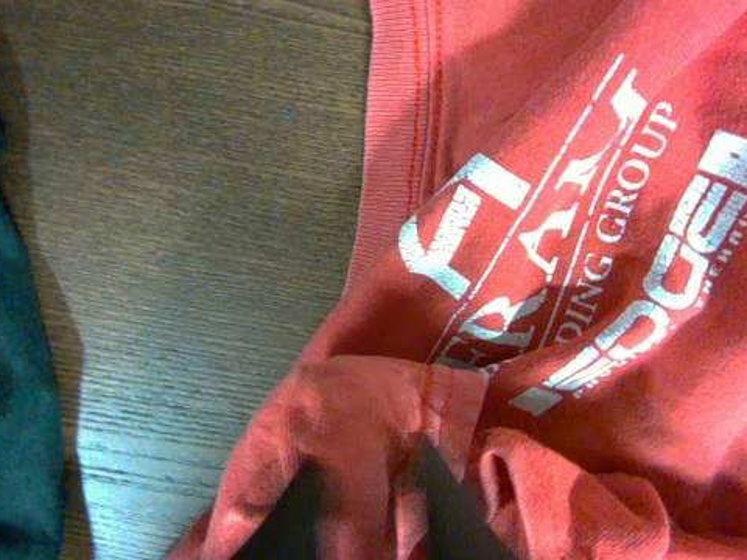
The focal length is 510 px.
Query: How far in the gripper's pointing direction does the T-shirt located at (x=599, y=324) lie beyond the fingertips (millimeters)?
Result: 48
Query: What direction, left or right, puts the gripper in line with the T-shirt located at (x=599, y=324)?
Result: right
